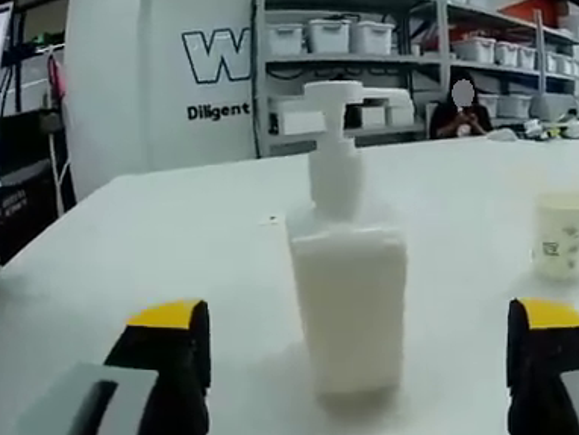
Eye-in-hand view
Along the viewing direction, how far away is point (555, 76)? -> 252.8 centimeters or so.
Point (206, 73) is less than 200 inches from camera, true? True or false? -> true
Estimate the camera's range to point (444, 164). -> 80.3 centimeters, roughly.
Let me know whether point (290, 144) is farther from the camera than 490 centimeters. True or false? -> false
